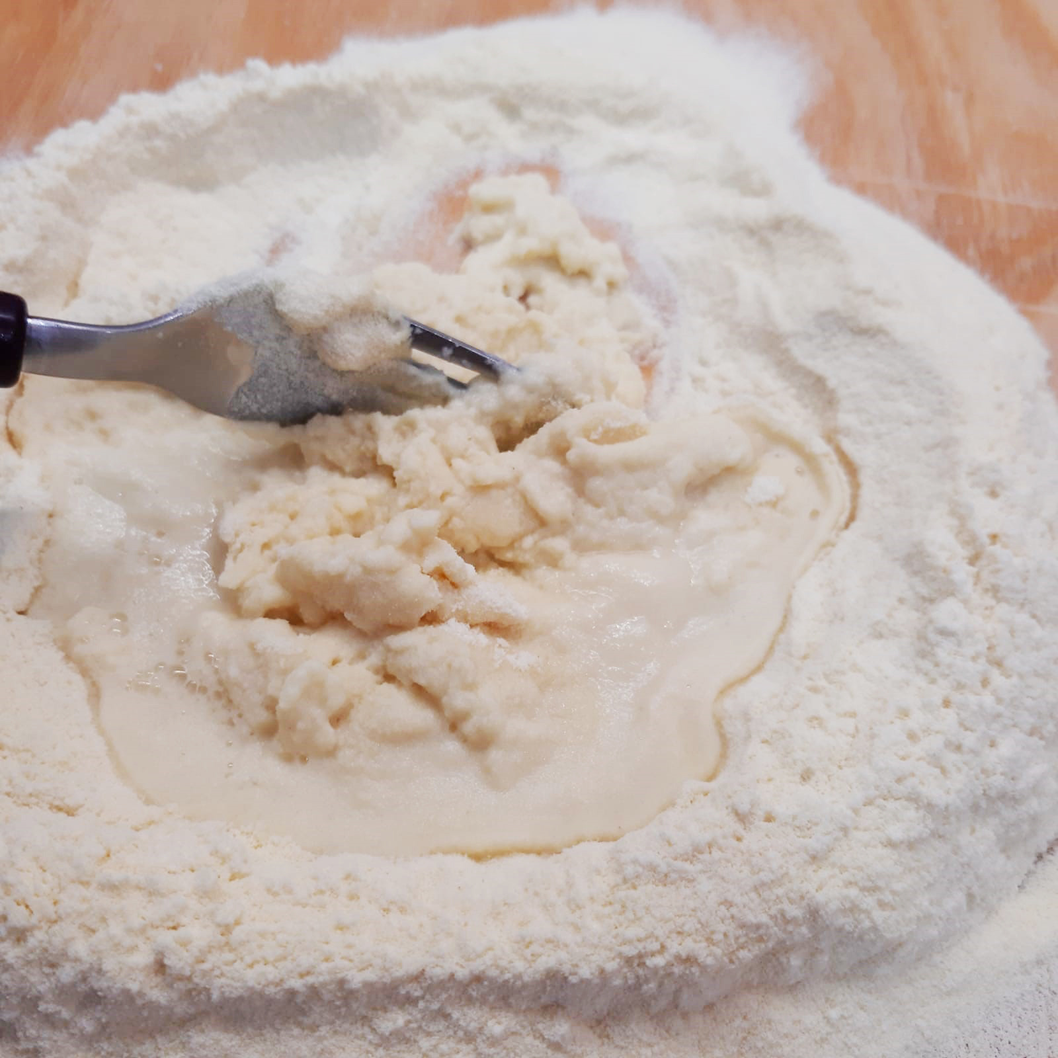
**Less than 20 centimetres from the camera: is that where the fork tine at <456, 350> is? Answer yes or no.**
no

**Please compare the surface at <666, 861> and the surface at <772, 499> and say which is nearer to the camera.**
the surface at <666, 861>

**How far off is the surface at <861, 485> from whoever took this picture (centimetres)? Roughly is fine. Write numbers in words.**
twenty-seven centimetres

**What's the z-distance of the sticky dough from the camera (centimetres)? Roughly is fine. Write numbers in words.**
twenty-four centimetres

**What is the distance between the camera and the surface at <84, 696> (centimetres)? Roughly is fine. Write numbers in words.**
twenty-four centimetres

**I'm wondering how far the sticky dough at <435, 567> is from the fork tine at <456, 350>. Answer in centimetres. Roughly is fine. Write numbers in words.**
five centimetres

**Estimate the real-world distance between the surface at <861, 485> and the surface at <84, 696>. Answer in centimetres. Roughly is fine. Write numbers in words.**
seventeen centimetres

